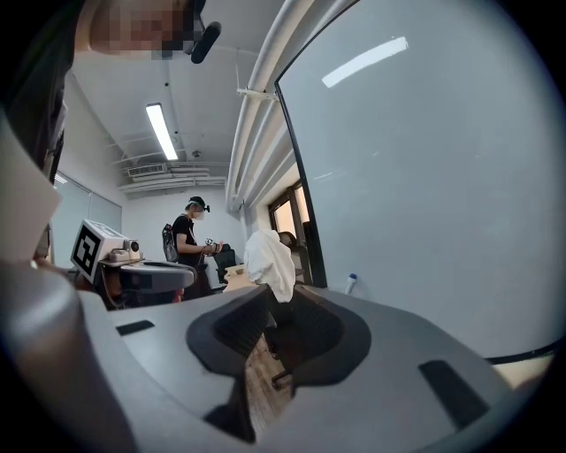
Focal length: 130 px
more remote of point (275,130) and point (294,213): point (294,213)
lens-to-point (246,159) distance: 1.6 m
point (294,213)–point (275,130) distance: 1.1 m
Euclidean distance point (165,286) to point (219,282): 3.0 m
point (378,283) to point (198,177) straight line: 3.5 m
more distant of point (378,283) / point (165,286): point (378,283)
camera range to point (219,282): 2.6 m
